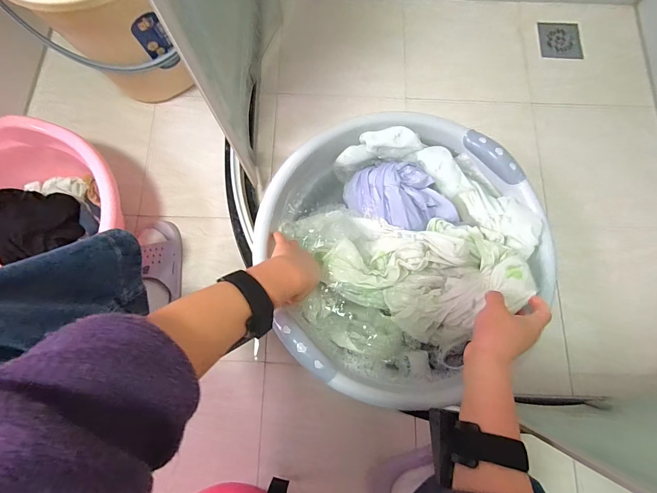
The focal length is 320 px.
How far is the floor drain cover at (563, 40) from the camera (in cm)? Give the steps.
Edges: (539, 40), (580, 40)
Real size ≈ 10.4 cm
Size in pixels = 580 - 539 = 41 px
Distance from the camera = focal length * real size / size in pixels = 320 * 10.4 / 41 = 81.2 cm
